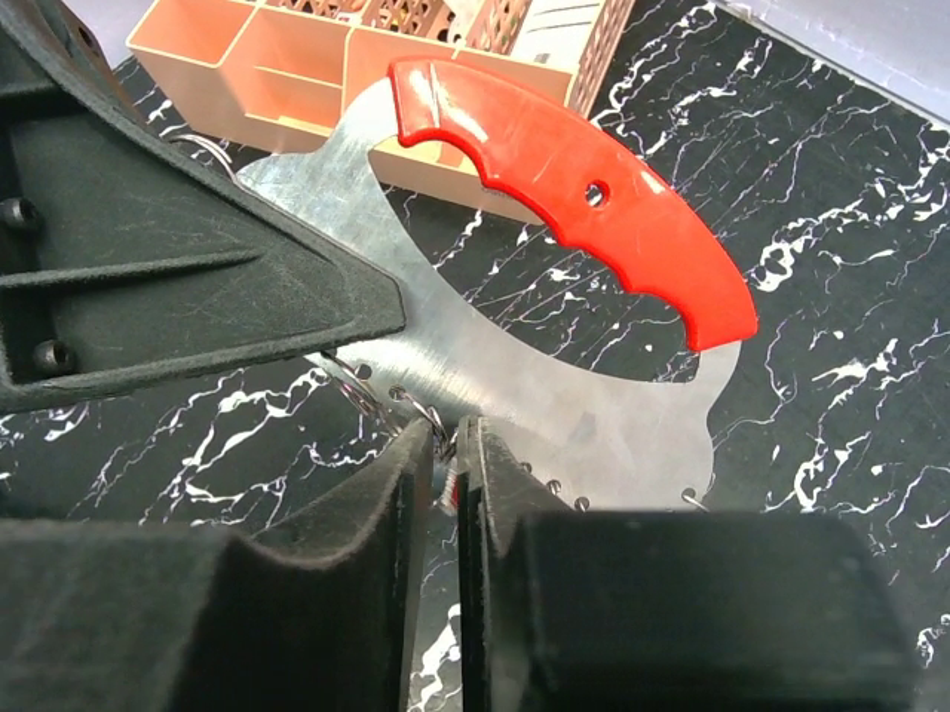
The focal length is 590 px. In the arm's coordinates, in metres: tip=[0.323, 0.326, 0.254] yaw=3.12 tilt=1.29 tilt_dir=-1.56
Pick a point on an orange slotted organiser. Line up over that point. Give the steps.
Orange slotted organiser: at (299, 45)
Spot straight below the gripper: (444, 427)
Gap right in the picture ≈ -0.137 m
Gap up in the picture ≈ 0.346 m
Picture right, in the arm's axes = (cos(yaw), sin(yaw)) = (cos(3.12), sin(3.12)) = (-1.000, 0.022)
Picture up, in the arm's axes = (-sin(yaw), cos(yaw)) = (-0.022, -1.000)
Move = gap right × picture right + gap up × picture up = -0.137 × (-1.000, 0.022) + 0.346 × (-0.022, -1.000) = (0.129, -0.349) m
Goal = tip + move = (0.323, 0.326) + (0.129, -0.349) = (0.452, -0.023) m
Length of the move = √(0.129² + (-0.349)²) = 0.372 m
Lined up already (within 0.02 m)? 0.372 ≥ 0.02, so no
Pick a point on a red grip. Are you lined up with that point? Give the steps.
Red grip: at (579, 165)
Spot straight below the gripper: (444, 427)
Gap right in the picture ≈ 0.038 m
Gap up in the picture ≈ 0.057 m
Picture right, in the arm's axes = (cos(yaw), sin(yaw)) = (cos(3.12), sin(3.12)) = (-1.000, 0.022)
Picture up, in the arm's axes = (-sin(yaw), cos(yaw)) = (-0.022, -1.000)
Move = gap right × picture right + gap up × picture up = 0.038 × (-1.000, 0.022) + 0.057 × (-0.022, -1.000) = (-0.039, -0.056) m
Goal = tip + move = (0.323, 0.326) + (-0.039, -0.056) = (0.284, 0.270) m
Length of the move = √((-0.039)² + (-0.056)²) = 0.068 m
Lined up (within 0.02 m)? 0.068 ≥ 0.02, so no
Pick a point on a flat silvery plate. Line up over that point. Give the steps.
Flat silvery plate: at (490, 349)
Spot straight below the gripper: (444, 427)
Gap right in the picture ≈ 0.013 m
Gap up in the picture ≈ 0.017 m
Picture right, in the arm's axes = (cos(yaw), sin(yaw)) = (cos(3.12), sin(3.12)) = (-1.000, 0.022)
Picture up, in the arm's axes = (-sin(yaw), cos(yaw)) = (-0.022, -1.000)
Move = gap right × picture right + gap up × picture up = 0.013 × (-1.000, 0.022) + 0.017 × (-0.022, -1.000) = (-0.013, -0.017) m
Goal = tip + move = (0.323, 0.326) + (-0.013, -0.017) = (0.310, 0.309) m
Length of the move = √((-0.013)² + (-0.017)²) = 0.021 m
Lined up already (within 0.02 m)? 0.021 ≥ 0.02, so no
